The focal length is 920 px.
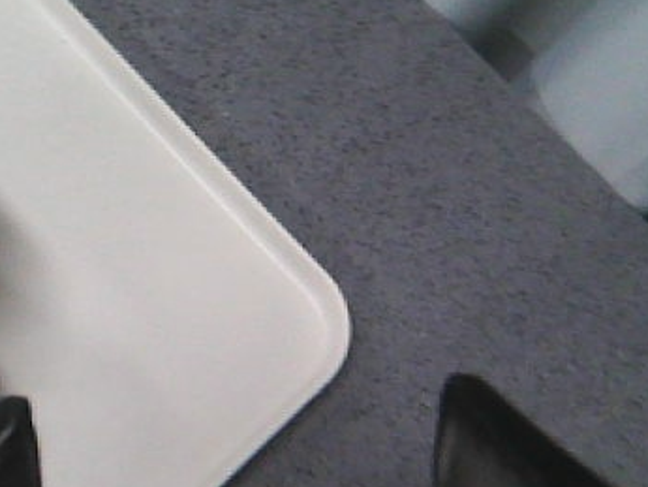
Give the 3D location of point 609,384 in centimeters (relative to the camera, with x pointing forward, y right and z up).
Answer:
(44.5, 13.0, -6.4)

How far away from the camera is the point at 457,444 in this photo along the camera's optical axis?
107mm

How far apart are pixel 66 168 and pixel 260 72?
0.363ft

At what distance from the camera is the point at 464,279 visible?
0.442 m

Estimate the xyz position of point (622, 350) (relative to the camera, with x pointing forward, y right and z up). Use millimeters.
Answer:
(455, 139, -50)

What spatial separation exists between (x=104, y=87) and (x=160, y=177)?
51 millimetres

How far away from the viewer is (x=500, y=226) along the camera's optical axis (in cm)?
46.1

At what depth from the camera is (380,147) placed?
0.456m

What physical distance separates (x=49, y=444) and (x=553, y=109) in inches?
11.98

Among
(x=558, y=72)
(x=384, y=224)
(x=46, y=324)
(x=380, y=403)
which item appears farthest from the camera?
(x=558, y=72)

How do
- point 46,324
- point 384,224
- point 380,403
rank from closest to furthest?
point 46,324 → point 380,403 → point 384,224

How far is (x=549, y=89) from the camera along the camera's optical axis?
0.494m

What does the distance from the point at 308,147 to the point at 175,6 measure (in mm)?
97

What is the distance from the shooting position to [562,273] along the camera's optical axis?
1.512ft

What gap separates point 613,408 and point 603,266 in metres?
0.071

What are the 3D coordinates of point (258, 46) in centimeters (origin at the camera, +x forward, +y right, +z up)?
(45.7, -3.3, 9.8)

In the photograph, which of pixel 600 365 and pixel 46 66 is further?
pixel 600 365

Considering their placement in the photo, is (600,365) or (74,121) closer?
(74,121)

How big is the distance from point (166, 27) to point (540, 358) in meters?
0.235

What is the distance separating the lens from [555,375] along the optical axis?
43.8 centimetres

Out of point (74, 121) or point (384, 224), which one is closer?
point (74, 121)

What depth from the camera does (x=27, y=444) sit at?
3.92 inches

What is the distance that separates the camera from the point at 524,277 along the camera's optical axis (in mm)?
453
